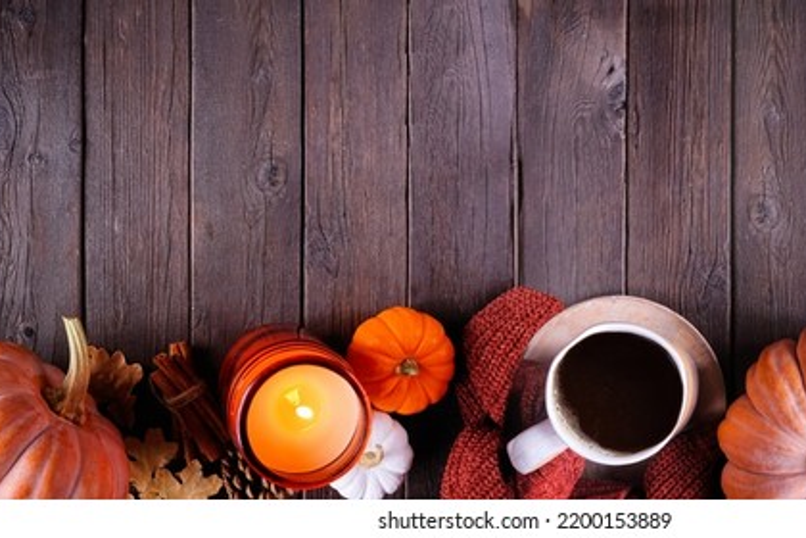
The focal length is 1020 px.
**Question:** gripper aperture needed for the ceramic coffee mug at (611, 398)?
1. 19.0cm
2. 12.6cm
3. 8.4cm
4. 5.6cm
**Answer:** 3

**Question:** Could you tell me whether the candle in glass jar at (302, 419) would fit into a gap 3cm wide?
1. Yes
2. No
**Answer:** 2

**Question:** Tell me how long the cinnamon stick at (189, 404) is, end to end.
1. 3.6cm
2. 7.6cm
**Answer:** 2

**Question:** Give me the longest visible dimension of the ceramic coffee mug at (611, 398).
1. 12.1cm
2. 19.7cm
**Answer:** 1

